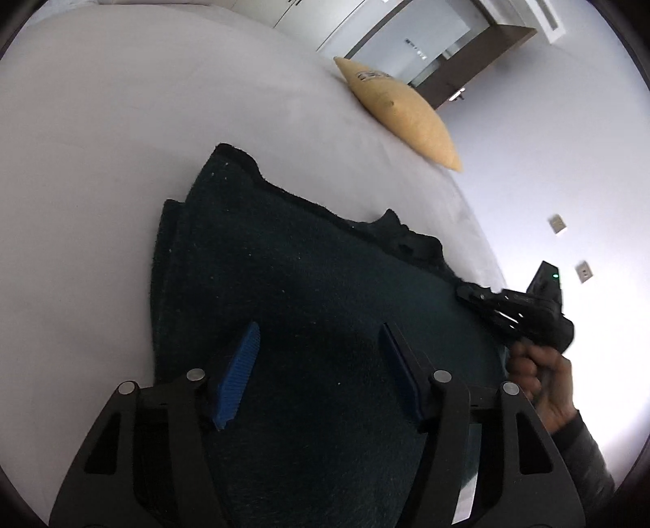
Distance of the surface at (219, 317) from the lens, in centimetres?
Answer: 11.8 cm
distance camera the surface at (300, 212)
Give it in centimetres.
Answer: 19.2 cm
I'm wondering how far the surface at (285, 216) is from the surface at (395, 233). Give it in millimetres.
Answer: 135 mm
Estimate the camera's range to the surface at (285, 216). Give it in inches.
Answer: 7.1 in
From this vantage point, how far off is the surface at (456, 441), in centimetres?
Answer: 4.5 cm
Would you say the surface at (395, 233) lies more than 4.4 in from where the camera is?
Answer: yes
